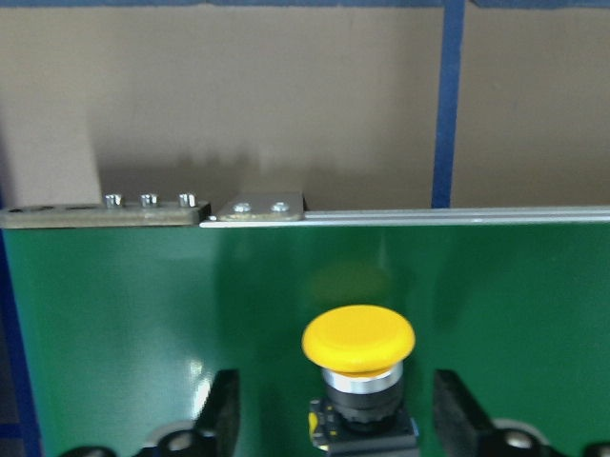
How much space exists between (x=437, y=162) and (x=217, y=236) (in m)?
0.126

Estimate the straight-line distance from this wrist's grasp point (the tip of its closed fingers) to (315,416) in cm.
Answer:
2.6

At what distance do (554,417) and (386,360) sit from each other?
0.092 m

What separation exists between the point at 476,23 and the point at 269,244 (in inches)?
5.99

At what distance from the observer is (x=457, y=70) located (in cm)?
22.1

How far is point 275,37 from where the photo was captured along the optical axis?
21.7 centimetres

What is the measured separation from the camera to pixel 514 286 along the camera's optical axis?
6.87 inches

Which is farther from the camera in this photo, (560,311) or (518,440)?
(560,311)

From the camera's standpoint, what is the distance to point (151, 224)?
0.547 feet

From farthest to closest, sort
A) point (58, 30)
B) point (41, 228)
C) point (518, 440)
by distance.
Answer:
point (58, 30) → point (41, 228) → point (518, 440)

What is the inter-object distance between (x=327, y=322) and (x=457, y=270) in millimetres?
55

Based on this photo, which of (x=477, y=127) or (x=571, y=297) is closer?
(x=571, y=297)

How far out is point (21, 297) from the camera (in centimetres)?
17.4

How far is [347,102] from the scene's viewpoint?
0.225 meters

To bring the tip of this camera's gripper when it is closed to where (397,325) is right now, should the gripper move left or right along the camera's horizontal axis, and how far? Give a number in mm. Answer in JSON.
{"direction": "right", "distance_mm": 21}

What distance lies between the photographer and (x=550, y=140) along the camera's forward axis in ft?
0.754

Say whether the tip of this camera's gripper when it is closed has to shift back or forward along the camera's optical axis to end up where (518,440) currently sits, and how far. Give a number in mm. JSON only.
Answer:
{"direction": "back", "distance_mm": 55}

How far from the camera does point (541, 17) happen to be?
0.709ft

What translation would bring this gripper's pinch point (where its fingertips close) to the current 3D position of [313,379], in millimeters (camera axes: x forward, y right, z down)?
(23, -10, 4)

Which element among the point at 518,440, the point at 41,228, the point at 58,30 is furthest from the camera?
the point at 58,30

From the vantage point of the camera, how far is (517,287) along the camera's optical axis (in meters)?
0.175

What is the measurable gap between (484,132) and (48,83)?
0.733ft

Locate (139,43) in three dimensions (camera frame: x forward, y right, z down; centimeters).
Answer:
(21.8, -8.3, -9.2)

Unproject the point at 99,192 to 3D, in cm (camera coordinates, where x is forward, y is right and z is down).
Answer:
(23.5, -11.0, -2.0)

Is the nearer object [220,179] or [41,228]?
[41,228]

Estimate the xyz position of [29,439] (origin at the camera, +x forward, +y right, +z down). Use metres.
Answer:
(0.270, -0.171, 0.129)

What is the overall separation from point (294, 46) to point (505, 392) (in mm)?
186
